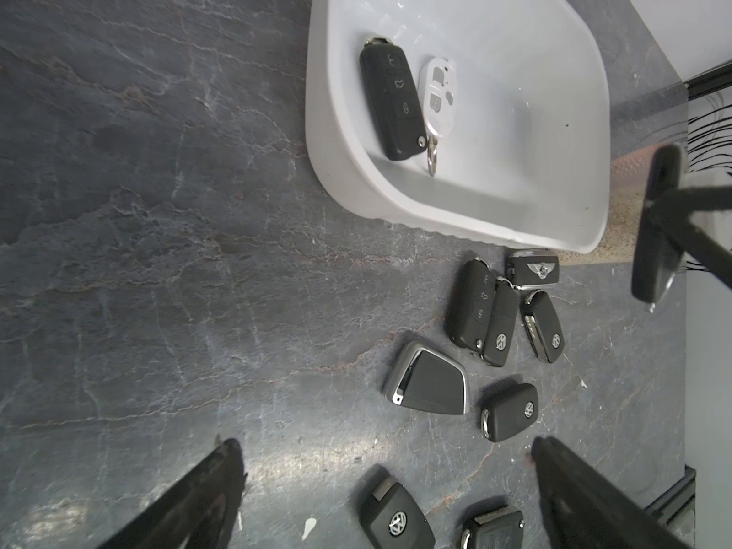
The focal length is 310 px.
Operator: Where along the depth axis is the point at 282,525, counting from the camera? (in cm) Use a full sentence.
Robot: From where the picture was taken, the point at 282,525 is about 17.0 cm away.
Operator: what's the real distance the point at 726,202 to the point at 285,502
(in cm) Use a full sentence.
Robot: The vector from the point at 726,202 to the point at 285,502 has a length of 25.9 cm.
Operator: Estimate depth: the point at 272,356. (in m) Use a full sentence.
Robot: The point at 272,356 sits 0.170 m from the camera.
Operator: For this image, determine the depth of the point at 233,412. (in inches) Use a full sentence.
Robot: Looking through the camera, the point at 233,412 is about 6.3 in away.
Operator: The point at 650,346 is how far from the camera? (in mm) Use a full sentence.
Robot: Seen from the camera, the point at 650,346 lies at a depth of 449 mm.
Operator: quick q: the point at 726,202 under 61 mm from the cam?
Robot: no
